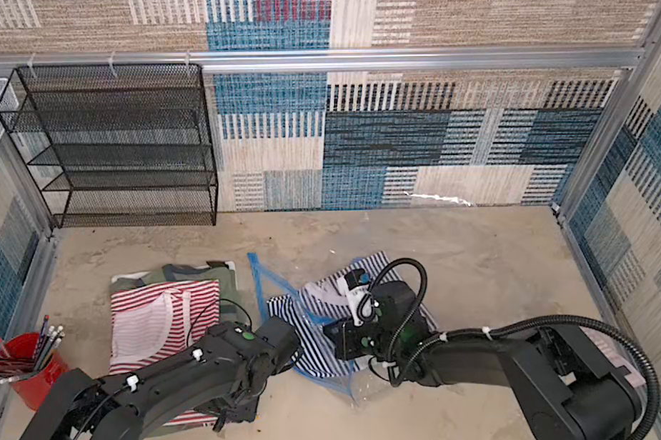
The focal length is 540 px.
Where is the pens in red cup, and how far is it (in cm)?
(1, 367), 87.1 cm
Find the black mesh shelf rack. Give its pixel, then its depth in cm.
(112, 140), 111.2 cm
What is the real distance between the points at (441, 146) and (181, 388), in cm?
83.1
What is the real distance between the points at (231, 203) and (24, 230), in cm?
45.6
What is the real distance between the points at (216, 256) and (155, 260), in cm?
13.3
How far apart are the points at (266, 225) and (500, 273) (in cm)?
51.4
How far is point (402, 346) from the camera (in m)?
0.798
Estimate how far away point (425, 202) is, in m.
1.254
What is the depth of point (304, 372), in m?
0.961
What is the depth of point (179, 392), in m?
0.543
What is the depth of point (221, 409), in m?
0.792
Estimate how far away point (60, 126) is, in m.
1.089
